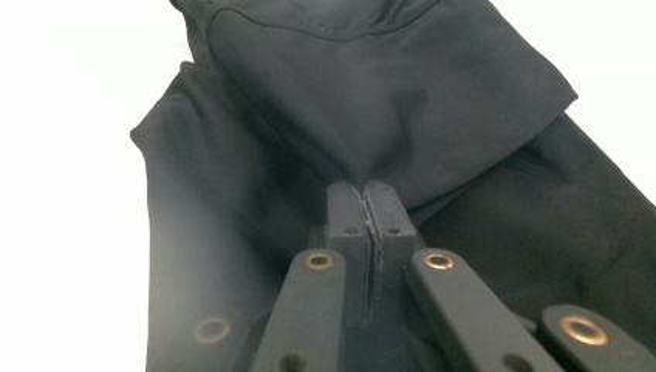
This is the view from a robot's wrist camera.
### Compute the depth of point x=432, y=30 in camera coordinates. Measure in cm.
Depth: 20.6 centimeters.

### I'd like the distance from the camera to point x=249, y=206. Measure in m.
Close to 0.170 meters.

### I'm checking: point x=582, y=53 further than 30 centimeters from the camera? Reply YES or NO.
NO.

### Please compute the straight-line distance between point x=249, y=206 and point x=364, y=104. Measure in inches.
That's roughly 3.2 inches.

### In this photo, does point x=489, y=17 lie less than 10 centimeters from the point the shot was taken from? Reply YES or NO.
NO.

